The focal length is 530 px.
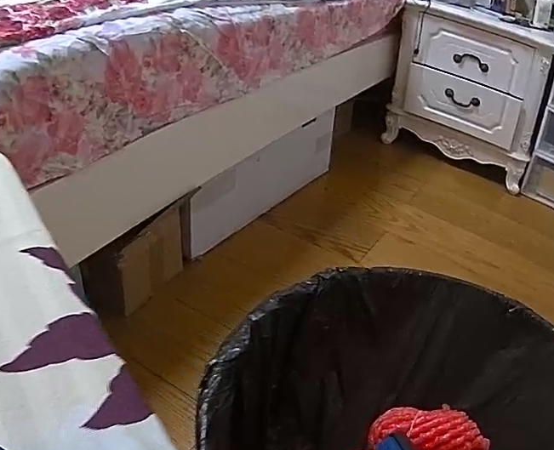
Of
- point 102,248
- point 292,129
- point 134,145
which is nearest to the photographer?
point 134,145

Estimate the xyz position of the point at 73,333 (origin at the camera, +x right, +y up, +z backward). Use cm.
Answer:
(-8.4, -4.4, -20.1)

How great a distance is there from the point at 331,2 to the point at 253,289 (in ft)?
2.46

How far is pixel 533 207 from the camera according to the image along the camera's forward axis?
66.05 inches

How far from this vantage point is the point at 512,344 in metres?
0.34

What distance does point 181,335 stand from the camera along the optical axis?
1044 mm

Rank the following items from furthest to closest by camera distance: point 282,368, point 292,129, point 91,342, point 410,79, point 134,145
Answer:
point 410,79
point 292,129
point 134,145
point 282,368
point 91,342

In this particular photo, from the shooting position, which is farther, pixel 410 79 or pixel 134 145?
pixel 410 79

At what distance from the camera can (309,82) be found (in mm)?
1307

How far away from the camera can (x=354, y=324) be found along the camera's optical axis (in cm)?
35.9

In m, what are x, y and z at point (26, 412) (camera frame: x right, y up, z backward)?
(-0.089, -0.066, -0.163)

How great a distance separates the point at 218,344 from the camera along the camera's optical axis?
3.399ft

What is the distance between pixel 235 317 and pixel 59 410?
0.95 meters

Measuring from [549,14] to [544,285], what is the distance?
975 millimetres

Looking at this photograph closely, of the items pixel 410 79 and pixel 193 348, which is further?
pixel 410 79

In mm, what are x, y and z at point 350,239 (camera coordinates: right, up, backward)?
(195, -35, -1382)

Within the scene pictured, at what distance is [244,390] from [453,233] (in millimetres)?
1299

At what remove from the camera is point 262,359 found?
1.001 feet

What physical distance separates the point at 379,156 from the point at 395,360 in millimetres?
1507

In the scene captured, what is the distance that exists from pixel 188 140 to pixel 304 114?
0.46 metres

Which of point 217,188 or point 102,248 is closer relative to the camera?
point 102,248

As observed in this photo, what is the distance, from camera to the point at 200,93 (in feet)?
3.09

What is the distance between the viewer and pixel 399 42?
5.683ft
